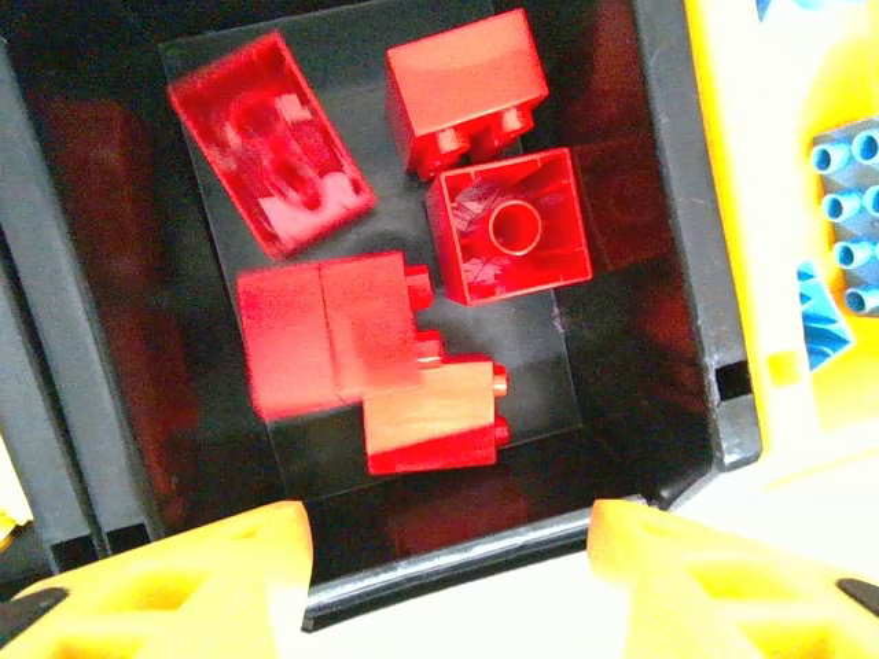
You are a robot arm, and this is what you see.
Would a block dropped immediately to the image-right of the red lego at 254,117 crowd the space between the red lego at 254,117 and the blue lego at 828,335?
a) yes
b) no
a
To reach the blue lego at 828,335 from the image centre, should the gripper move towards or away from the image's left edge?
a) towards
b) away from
b
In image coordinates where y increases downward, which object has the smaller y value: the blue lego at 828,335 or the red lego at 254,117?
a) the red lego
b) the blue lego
a
